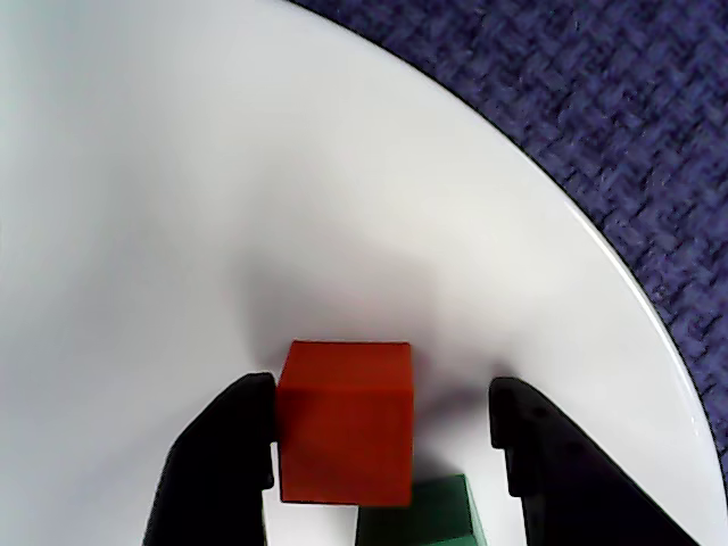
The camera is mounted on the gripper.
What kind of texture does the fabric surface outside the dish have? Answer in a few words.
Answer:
A coarse, woven texture
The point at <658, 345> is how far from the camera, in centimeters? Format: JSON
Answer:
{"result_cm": 11}
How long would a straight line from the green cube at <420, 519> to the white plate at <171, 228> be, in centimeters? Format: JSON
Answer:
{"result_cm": 7}
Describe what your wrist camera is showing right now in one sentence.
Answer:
A red block sits between two dark gripper fingers over a round white dish, with part of a green block beside it and a bluish-purple woven fabric beyond the dish's rim.
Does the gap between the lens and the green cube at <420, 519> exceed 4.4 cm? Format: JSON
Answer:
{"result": true}
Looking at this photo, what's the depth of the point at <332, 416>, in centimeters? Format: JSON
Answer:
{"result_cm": 9}
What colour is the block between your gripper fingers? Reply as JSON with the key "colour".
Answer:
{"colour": "red"}
